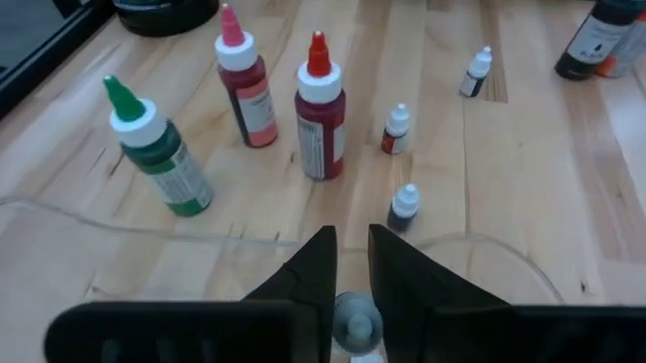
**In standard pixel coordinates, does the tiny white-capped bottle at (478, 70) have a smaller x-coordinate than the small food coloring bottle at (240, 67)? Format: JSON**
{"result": "no"}

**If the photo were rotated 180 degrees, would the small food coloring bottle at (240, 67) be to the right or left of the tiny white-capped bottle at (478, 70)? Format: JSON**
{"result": "right"}

